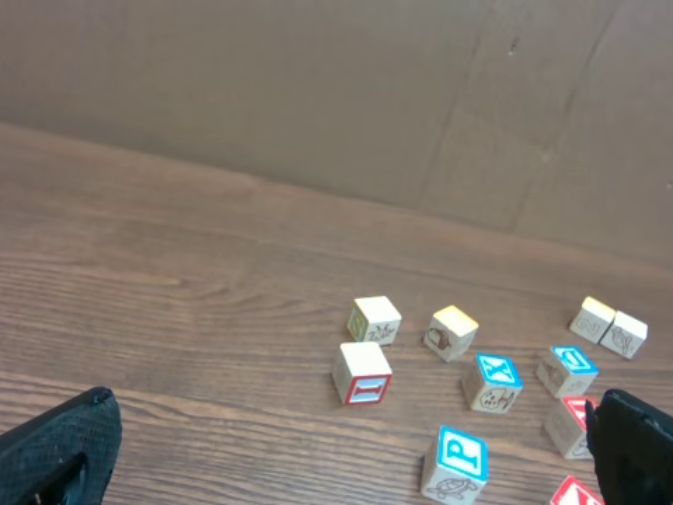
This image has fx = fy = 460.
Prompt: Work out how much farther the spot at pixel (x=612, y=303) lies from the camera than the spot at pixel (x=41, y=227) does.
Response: 5.0 inches

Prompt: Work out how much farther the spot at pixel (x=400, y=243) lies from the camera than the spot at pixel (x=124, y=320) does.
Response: 8.1 inches

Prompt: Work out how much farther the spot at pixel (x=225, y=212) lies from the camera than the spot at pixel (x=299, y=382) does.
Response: 7.3 inches

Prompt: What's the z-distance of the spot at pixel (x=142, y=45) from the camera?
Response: 21.4 inches

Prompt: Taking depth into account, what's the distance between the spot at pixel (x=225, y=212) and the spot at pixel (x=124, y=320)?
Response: 7.8 inches

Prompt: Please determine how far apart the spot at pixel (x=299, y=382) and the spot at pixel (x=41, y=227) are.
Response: 10.8 inches

